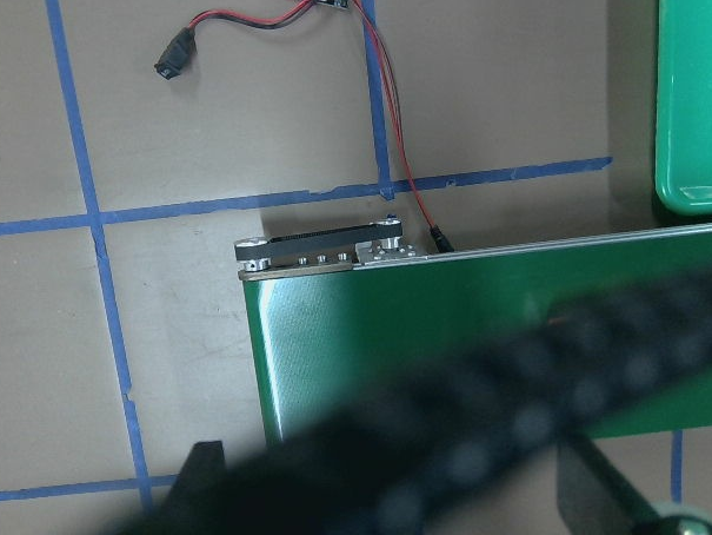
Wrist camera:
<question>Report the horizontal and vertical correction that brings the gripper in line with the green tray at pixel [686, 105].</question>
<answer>257 mm right and 144 mm up</answer>
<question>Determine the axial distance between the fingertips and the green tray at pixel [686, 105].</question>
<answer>approx. 291 mm</answer>
